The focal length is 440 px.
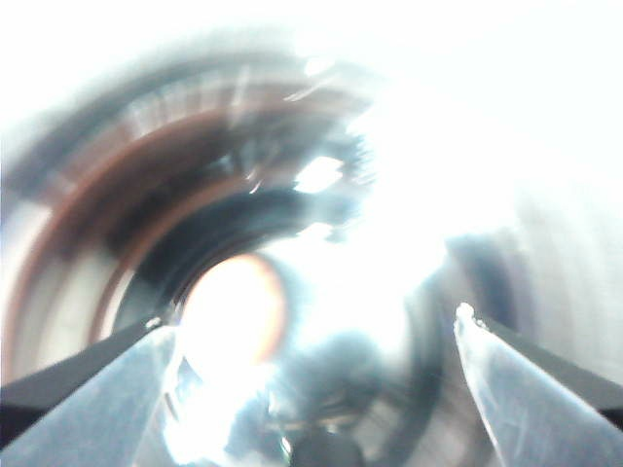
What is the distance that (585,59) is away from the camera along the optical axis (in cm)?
34.5

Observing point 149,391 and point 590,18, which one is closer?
point 149,391

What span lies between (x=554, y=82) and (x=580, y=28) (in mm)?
60

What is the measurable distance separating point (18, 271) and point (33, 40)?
9.85 inches

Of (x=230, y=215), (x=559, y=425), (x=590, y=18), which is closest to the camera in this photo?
(x=559, y=425)

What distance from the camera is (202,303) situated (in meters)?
0.260

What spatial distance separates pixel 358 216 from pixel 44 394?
217 mm

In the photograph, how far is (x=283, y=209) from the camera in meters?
0.277

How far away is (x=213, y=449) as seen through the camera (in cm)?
23.7

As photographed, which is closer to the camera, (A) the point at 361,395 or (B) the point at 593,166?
(A) the point at 361,395

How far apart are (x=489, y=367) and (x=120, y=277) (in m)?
0.202

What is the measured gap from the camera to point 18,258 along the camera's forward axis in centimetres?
19.1

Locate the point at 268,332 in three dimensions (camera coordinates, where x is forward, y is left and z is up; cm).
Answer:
(25.5, 3.0, -5.8)

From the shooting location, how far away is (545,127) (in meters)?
0.325

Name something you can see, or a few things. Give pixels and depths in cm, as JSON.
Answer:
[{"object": "egg", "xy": [235, 322], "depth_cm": 25.6}]

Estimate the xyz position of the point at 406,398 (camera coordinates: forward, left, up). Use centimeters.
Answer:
(25.1, -5.0, -9.5)

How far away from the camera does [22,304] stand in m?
0.186

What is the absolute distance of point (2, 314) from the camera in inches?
7.06
